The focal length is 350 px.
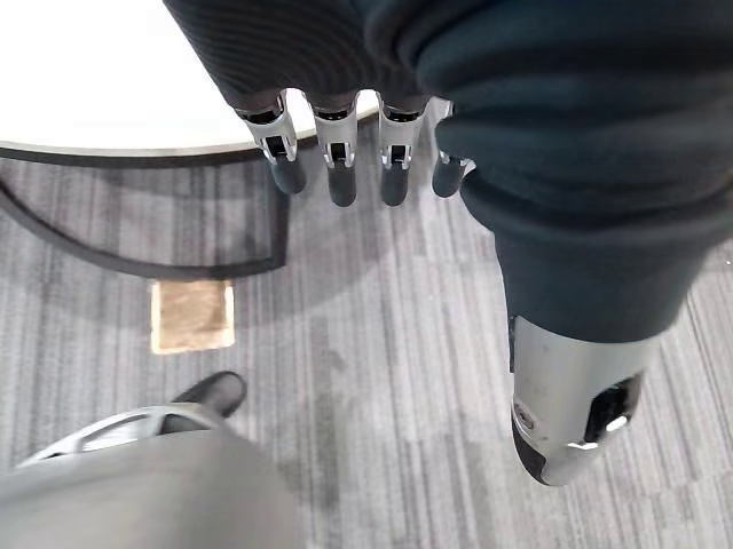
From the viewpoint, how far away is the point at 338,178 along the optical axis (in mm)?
183

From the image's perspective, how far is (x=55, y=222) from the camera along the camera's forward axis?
0.51 metres

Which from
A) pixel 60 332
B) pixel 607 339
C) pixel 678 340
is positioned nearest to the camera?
pixel 607 339

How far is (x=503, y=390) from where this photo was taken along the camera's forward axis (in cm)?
61.5

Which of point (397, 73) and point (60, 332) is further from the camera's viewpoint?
point (60, 332)

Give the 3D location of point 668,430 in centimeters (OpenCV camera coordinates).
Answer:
(57.4, 28.6, 68.2)

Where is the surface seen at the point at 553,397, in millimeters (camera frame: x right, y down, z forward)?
(44, 28, 86)

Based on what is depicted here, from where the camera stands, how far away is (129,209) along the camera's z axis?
53.7 centimetres

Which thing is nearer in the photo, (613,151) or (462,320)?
(613,151)

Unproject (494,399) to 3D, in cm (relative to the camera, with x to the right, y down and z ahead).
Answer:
(20.6, 20.0, 60.8)

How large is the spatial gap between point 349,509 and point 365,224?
457 millimetres

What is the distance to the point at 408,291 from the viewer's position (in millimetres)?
614

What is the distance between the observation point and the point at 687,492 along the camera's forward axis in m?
0.66

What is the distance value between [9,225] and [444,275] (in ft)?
2.23

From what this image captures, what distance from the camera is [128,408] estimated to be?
0.49m

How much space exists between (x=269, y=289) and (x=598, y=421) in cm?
52.6

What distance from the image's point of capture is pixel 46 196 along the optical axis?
0.52 m

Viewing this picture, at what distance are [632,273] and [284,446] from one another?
1.809ft

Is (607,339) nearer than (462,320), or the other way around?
(607,339)

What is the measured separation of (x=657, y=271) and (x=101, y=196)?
0.68m

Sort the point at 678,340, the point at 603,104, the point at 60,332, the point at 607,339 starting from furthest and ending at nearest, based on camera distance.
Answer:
the point at 678,340 → the point at 60,332 → the point at 607,339 → the point at 603,104

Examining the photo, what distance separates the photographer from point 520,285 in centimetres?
7.5

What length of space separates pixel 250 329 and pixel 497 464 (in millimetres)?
466
